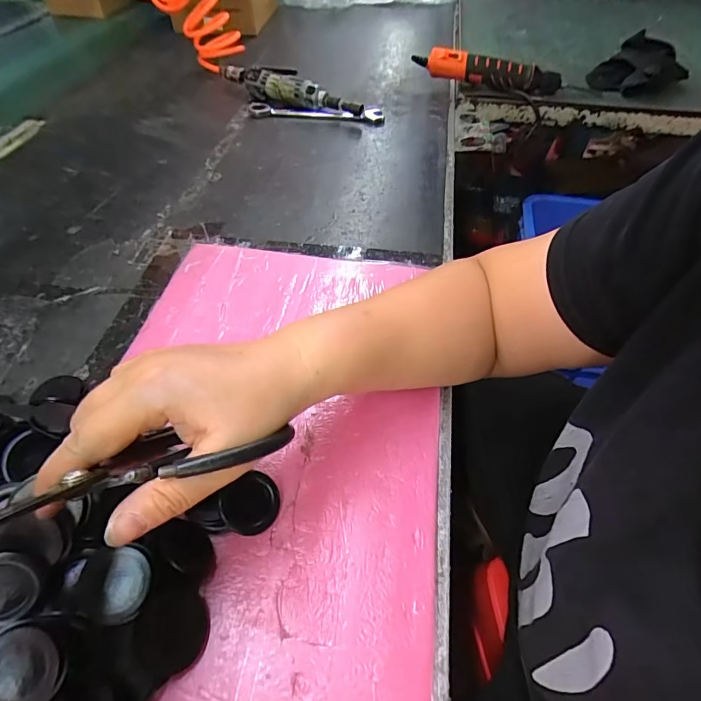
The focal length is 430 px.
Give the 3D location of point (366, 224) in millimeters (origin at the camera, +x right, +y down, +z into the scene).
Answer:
(20, -156, 537)

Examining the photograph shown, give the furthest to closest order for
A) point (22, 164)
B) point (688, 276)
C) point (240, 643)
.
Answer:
point (22, 164)
point (240, 643)
point (688, 276)

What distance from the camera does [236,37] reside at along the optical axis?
0.755 meters

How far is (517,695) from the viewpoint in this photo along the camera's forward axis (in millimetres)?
364

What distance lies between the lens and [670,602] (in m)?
0.180

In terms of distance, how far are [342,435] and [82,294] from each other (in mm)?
312

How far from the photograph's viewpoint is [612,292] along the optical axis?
0.828 feet

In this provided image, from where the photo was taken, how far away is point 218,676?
247 millimetres

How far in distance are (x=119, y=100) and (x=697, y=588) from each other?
3.031 feet

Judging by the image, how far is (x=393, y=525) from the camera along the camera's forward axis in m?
0.302

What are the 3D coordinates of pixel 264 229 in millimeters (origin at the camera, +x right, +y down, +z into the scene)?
(-104, -146, 524)

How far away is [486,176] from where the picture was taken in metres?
1.165

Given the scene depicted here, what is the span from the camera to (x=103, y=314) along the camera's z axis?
1.417 ft

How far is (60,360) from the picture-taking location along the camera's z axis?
1.284ft

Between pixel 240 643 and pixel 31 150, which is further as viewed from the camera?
pixel 31 150

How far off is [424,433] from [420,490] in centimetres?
4.8

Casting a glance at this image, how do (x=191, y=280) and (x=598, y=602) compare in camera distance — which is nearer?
(x=598, y=602)

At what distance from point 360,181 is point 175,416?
18.67 inches

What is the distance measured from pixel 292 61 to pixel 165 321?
3.107 feet

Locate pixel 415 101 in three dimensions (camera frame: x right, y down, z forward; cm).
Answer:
(11.2, -43.2, 75.2)

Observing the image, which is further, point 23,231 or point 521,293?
point 23,231

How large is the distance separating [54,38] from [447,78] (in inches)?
31.58

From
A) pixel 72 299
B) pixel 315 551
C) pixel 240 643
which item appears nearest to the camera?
pixel 240 643
